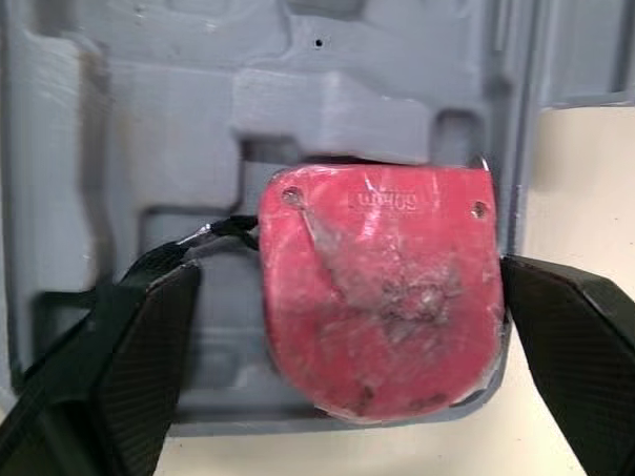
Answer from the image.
### Could you tell me how far apart the red tape measure seen at column 382, row 288 and the spot at pixel column 457, row 352 really are? Round it.
2 cm.

### Could you estimate how far the spot at pixel column 416, row 312 is from the camera?
A) 9 cm B) 4 cm
A

### So how far away from us is the red tape measure seen at column 382, row 288 in this picture?
A) 6 cm B) 12 cm C) 9 cm D) 17 cm
C

### If I'm looking through this camera, how far away is the spot at pixel column 533, row 264?
A) 6 cm B) 9 cm
B

### what's the real distance the spot at pixel column 458, row 107 to the spot at pixel column 445, row 315
A) 8 cm B) 4 cm C) 3 cm D) 6 cm
D

### depth of the spot at pixel column 464, row 249
A) 19 cm B) 9 cm C) 42 cm
B

### From where this photo was taken, how far away is the spot at pixel column 458, row 107?
A) 11 cm B) 5 cm
A

